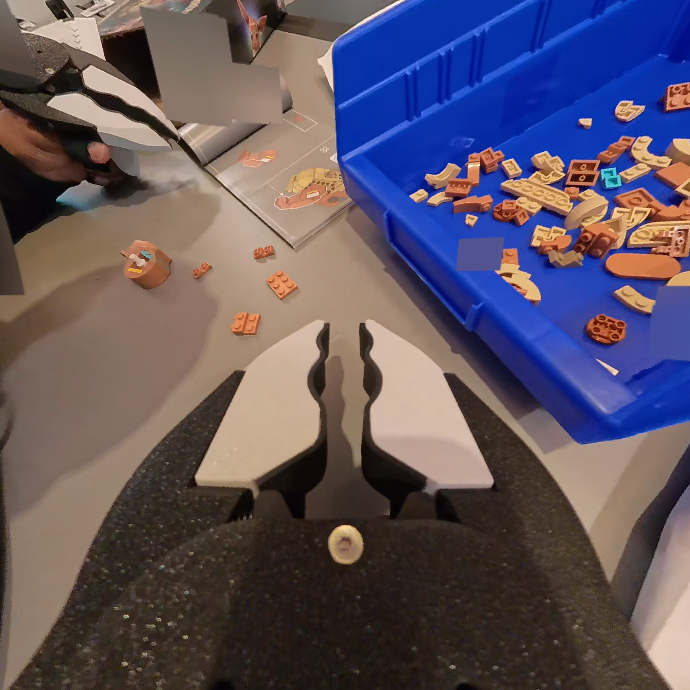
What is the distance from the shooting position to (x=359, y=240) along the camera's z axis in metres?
0.225

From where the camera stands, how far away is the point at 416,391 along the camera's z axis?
0.088 metres

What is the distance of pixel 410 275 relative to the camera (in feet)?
0.653

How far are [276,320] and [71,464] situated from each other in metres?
0.163

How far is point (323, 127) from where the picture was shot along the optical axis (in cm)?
30.6

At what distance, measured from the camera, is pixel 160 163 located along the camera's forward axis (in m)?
0.359

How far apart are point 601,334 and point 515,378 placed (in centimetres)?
4.6

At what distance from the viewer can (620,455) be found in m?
0.129

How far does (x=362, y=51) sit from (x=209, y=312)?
18.8cm

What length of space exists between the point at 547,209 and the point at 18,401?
416 mm

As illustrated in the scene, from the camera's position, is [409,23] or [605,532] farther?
[409,23]

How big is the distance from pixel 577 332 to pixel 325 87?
39.0 cm

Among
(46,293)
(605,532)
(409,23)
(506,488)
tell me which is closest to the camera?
(506,488)

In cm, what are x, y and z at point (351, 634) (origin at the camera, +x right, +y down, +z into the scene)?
(0.1, 4.0, 4.0)

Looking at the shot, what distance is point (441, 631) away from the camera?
41 mm

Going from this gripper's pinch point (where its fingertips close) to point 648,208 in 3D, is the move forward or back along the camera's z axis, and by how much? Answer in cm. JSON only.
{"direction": "forward", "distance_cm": 2.5}

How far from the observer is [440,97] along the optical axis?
0.185 m

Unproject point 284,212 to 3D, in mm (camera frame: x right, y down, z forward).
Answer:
(-54, -117, 256)

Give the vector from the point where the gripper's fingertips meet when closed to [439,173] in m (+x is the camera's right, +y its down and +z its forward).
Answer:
(0.074, -0.125, 0.082)

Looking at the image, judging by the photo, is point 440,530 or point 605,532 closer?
point 440,530

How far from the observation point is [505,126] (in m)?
0.220

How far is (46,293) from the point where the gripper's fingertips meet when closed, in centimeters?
33.0

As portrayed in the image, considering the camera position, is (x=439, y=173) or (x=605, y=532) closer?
(x=605, y=532)

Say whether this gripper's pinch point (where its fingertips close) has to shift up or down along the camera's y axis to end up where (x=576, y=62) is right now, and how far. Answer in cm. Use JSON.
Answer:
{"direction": "up", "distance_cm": 19.2}

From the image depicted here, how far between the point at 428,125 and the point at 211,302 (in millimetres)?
202

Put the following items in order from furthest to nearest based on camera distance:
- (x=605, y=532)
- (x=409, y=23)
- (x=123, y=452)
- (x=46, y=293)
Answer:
(x=46, y=293) → (x=123, y=452) → (x=409, y=23) → (x=605, y=532)

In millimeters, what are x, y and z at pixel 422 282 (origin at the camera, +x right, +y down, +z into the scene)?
(52, -42, 194)
